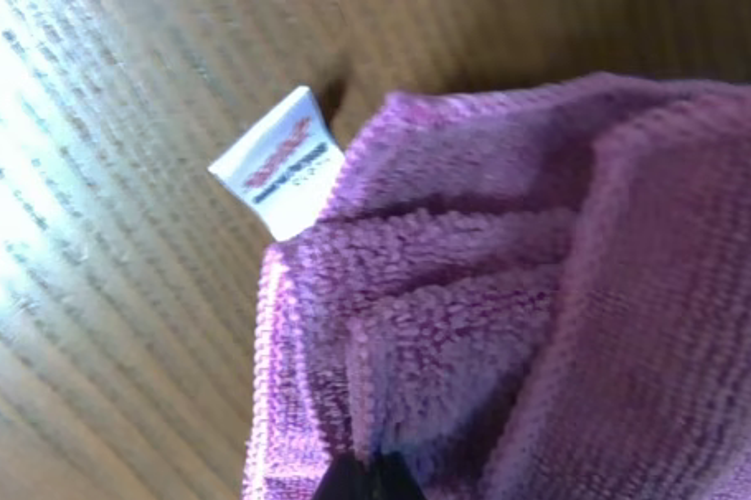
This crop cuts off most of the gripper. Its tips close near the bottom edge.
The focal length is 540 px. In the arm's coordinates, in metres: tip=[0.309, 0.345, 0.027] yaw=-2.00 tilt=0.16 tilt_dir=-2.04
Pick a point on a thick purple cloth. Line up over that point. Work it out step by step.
Thick purple cloth: pixel (575, 304)
Spot straight below the gripper: (335, 375)
Error right in the picture: about 0.040 m
Error up in the picture: about 0.030 m
Picture right, in the arm's axes = (cos(yaw), sin(yaw)) = (cos(-2.00), sin(-2.00)) = (-0.416, -0.909)
Picture up, in the arm's axes = (-sin(yaw), cos(yaw)) = (0.909, -0.416)
Move = error right * picture right + error up * picture up = 0.040 * (-0.416, -0.909) + 0.030 * (0.909, -0.416) = (0.011, -0.049) m
New position = tip + move = (0.309, 0.345) + (0.011, -0.049) = (0.320, 0.296) m
Distance to move = sqrt(0.011^2 + (-0.049)^2) = 0.050 m
Lined up already (within 0.02 m)? 0.050 >= 0.02, so no
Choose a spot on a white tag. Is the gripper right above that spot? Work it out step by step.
White tag: pixel (278, 167)
Spot straight below the gripper: (335, 375)
Error right in the picture: about -0.011 m
Error up in the picture: about 0.050 m
Picture right, in the arm's axes = (cos(yaw), sin(yaw)) = (cos(-2.00), sin(-2.00)) = (-0.416, -0.909)
Picture up, in the arm's axes = (-sin(yaw), cos(yaw)) = (0.909, -0.416)
Move = error right * picture right + error up * picture up = -0.011 * (-0.416, -0.909) + 0.050 * (0.909, -0.416) = (0.050, -0.011) m
New position = tip + move = (0.309, 0.345) + (0.050, -0.011) = (0.359, 0.334) m
Distance to move = sqrt(0.050^2 + (-0.011)^2) = 0.051 m
Lined up (within 0.02 m)? 0.051 >= 0.02, so no
